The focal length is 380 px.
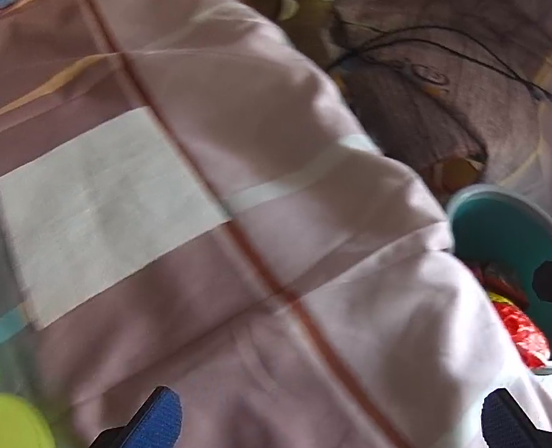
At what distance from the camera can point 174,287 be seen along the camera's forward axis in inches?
8.28

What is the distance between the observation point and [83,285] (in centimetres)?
20.2

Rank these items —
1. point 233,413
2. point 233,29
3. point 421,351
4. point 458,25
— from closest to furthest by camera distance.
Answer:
point 233,413 → point 421,351 → point 233,29 → point 458,25

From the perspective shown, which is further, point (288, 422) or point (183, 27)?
point (183, 27)

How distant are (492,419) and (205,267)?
172 mm

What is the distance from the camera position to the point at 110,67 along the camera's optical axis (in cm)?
29.8

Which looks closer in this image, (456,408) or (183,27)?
(456,408)

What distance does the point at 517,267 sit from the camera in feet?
1.505

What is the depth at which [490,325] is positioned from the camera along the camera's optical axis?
0.740 feet

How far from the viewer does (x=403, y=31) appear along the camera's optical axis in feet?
1.570

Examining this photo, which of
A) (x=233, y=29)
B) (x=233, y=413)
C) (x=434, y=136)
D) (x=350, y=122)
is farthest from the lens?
(x=434, y=136)

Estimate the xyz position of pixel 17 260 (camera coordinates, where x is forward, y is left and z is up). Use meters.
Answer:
(0.203, 0.167, -0.015)

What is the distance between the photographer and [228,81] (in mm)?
291

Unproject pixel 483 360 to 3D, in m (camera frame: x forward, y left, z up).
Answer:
(0.202, -0.130, -0.083)

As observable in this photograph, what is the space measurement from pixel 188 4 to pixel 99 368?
34.0 cm

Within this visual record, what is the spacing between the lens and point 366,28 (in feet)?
1.648

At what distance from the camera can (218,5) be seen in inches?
13.20

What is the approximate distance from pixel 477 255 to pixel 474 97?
225mm

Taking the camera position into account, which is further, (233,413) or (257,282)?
(257,282)

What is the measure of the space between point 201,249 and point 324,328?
0.086 meters

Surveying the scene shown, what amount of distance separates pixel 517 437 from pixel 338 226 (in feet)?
0.611

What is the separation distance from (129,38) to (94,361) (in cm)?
30.6

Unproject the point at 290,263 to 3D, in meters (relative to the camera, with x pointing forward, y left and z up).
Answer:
(0.229, -0.009, -0.024)
